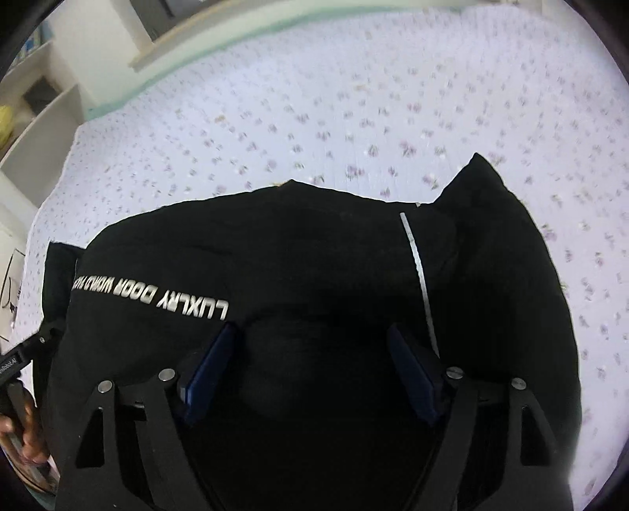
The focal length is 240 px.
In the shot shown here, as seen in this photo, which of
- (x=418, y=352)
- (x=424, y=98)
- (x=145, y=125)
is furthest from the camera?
(x=145, y=125)

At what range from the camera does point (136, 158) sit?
1.224ft

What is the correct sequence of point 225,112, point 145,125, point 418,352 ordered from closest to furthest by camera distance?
point 418,352 < point 225,112 < point 145,125

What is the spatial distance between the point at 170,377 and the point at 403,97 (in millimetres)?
364

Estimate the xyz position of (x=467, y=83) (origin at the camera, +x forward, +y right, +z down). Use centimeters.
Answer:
(23.8, 23.7, -28.1)

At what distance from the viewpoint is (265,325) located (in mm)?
118

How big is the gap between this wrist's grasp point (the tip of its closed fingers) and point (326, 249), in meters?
0.046

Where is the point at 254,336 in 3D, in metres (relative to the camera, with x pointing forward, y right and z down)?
(0.114, -0.030, 0.036)

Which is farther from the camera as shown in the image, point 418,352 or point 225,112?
point 225,112

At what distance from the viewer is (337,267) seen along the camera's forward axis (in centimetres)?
13.1

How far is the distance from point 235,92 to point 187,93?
0.233 meters

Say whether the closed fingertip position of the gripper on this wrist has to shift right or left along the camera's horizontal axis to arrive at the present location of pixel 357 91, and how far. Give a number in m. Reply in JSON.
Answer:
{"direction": "right", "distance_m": 0.061}

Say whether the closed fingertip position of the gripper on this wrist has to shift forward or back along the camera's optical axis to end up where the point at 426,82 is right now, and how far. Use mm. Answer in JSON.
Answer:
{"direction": "forward", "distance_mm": 128}

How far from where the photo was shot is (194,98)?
42.7 cm

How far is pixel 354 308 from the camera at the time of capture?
0.121m

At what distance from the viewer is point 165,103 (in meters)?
0.484

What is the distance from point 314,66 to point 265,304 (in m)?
0.460

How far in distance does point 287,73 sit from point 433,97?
0.282 metres

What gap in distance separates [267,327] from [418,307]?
0.080 m

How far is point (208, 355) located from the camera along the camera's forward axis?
8.4cm

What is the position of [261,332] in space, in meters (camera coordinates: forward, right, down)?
(0.116, -0.026, 0.034)

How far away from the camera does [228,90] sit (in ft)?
1.271

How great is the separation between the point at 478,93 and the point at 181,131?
50.7cm

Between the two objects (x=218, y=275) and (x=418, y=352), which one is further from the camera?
(x=218, y=275)

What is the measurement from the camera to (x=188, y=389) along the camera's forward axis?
0.064 m

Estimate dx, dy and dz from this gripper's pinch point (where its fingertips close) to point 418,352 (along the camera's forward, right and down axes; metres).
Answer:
(-0.046, 0.039, -0.003)

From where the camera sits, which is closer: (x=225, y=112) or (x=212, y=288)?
(x=212, y=288)
